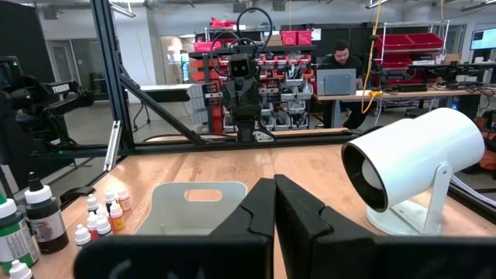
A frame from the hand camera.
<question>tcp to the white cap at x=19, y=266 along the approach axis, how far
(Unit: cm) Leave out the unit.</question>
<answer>11.9</answer>
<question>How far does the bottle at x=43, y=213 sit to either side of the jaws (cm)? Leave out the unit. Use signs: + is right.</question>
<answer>-29.3</answer>
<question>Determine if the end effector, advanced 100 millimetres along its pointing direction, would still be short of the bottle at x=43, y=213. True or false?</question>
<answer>True</answer>
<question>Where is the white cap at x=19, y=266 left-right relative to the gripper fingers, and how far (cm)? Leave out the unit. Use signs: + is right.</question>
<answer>-26.9</answer>
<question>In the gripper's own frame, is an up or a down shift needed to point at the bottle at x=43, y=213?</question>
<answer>down</answer>
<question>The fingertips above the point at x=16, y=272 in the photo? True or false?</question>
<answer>True</answer>
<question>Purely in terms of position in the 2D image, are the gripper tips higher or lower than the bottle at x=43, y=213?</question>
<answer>Higher</answer>
